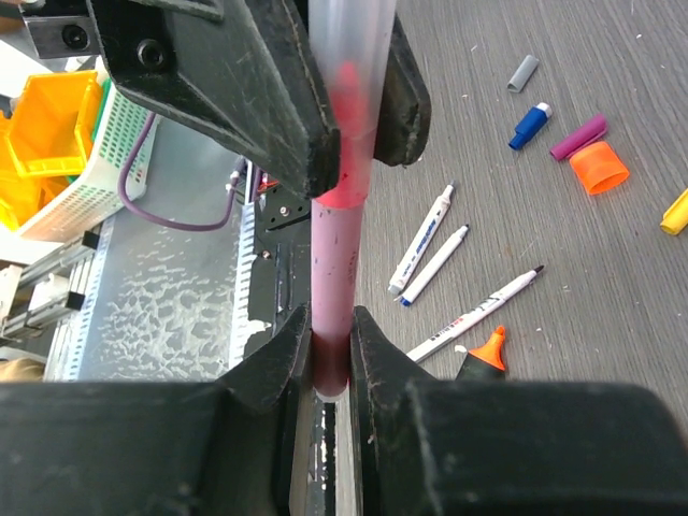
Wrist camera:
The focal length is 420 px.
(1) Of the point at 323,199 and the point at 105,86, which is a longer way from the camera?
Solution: point at 105,86
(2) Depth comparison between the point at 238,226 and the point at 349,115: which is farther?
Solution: point at 238,226
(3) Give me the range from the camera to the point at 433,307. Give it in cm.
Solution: 34.2
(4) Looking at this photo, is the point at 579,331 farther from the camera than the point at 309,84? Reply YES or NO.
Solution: YES.
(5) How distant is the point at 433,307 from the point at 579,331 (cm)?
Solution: 10.6
